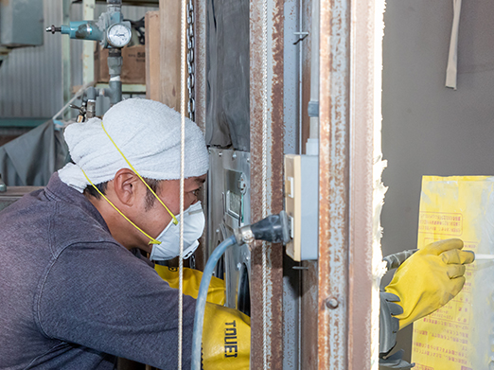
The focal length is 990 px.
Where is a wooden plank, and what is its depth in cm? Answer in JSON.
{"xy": [152, 54], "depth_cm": 238.2}
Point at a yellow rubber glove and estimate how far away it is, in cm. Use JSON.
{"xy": [430, 278], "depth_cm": 164.8}
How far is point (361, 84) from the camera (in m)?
1.237
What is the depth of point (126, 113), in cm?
177.5
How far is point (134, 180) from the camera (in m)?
1.789
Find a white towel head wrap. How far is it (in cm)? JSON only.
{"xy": [135, 143], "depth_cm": 176.0}
